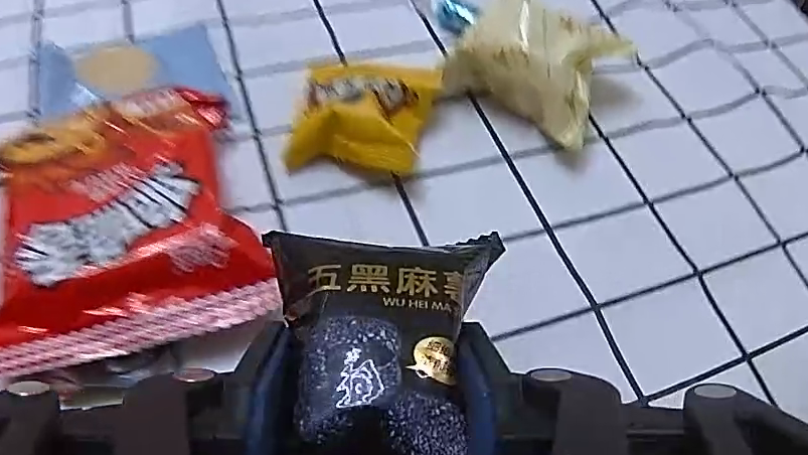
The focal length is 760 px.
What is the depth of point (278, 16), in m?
0.364
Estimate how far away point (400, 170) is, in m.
0.278
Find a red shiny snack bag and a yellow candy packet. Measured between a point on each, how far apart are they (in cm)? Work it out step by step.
Red shiny snack bag: pixel (125, 254), depth ≈ 22.6 cm
Yellow candy packet: pixel (365, 113), depth ≈ 28.0 cm
Gap in the image plane ≈ 8.8 cm
Depth gap = 28.0 - 22.6 = 5.4 cm
Distance = √(gap in the image plane² + depth gap²) = √(8.8² + 5.4²) = 10.3 cm
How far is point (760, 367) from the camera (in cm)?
23.8
